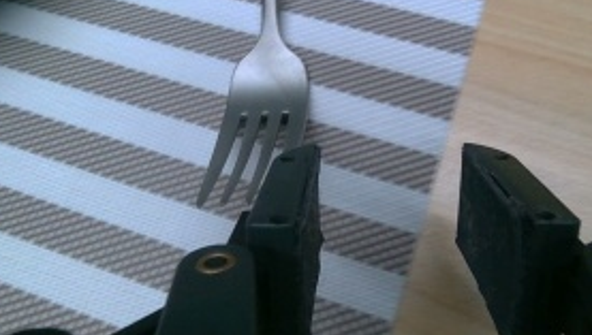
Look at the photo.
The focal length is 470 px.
The distance from the camera to the point at [396, 120] is 130mm.
From the look of it, the point at [242, 58] is 145mm from the camera.
In this image, the depth of the silver fork at [268, 86] is roughly 139mm.
Seen from the camera, the point at [323, 114] lies at a depth of 134mm.
